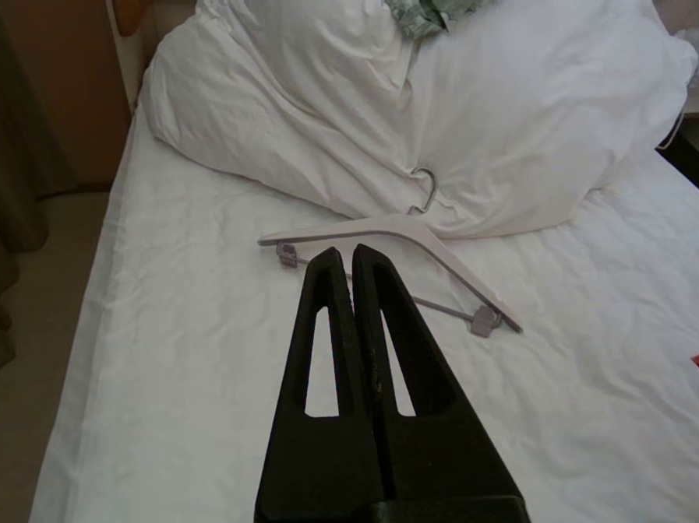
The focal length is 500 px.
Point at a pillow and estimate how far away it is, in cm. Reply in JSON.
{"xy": [311, 103], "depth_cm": 87.4}
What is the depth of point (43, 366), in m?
1.48
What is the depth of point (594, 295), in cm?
81.1
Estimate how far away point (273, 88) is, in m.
0.91
